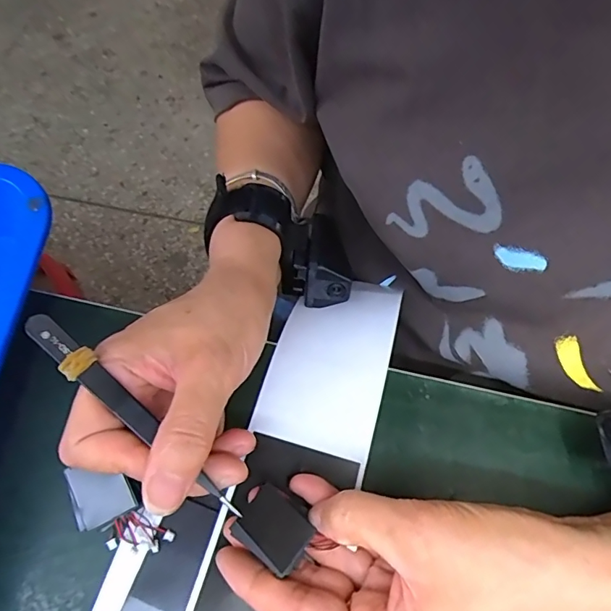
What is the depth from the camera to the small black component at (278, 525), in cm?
21.8
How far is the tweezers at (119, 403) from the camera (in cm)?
20.1
